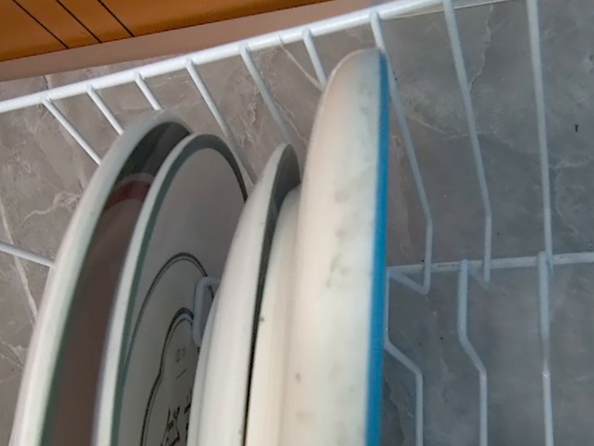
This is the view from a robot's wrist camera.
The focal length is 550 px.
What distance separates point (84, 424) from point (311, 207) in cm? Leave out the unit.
7.1
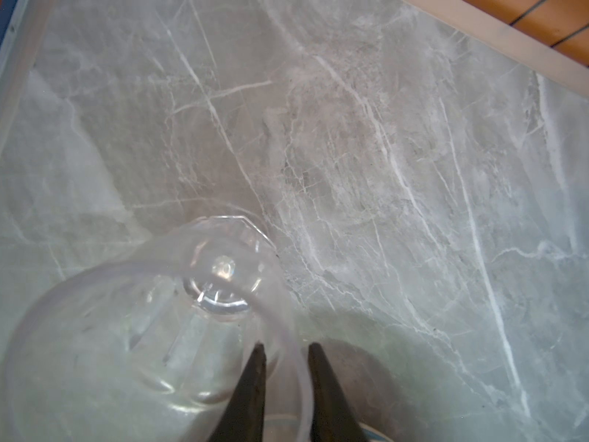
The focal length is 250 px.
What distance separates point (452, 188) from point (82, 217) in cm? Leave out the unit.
24.3
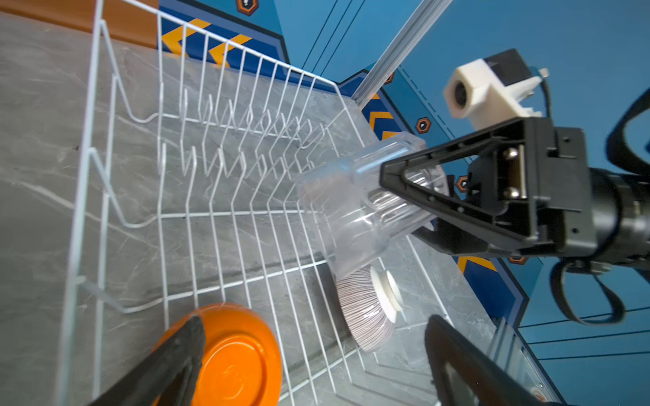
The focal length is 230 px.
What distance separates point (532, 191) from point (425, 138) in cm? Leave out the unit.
62.2
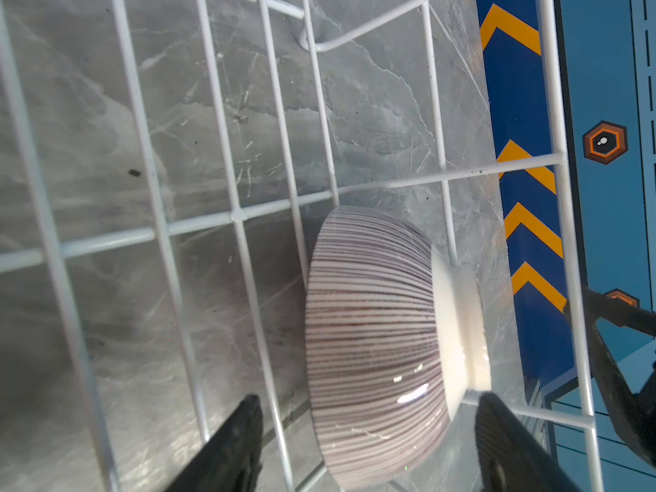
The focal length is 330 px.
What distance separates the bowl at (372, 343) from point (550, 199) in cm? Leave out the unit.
41.8
